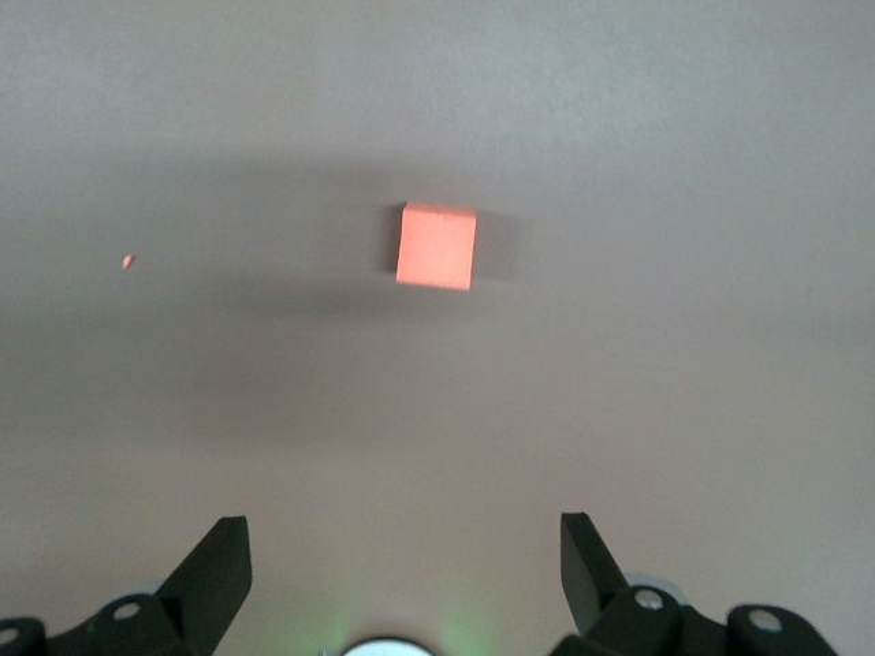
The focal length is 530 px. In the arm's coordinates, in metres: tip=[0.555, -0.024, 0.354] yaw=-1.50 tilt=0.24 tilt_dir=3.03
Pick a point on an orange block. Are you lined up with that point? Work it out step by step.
Orange block: at (435, 248)
Going straight down, the gripper lands at: (439, 276)
Gap right in the picture ≈ -0.003 m
Gap up in the picture ≈ 0.024 m
Picture right, in the arm's axes = (cos(yaw), sin(yaw)) = (cos(-1.50), sin(-1.50)) = (0.071, -0.997)
Picture up, in the arm's axes = (-sin(yaw), cos(yaw)) = (0.997, 0.071)
Move = gap right · picture right + gap up · picture up = -0.003 · (0.071, -0.997) + 0.024 · (0.997, 0.071) = (0.024, 0.005) m
Goal = tip + move = (0.555, -0.024) + (0.024, 0.005) = (0.579, -0.019) m
Length of the move = √(0.024² + 0.005²) = 0.025 m
Lined up (within 0.02 m)? 0.025 ≥ 0.02, so no
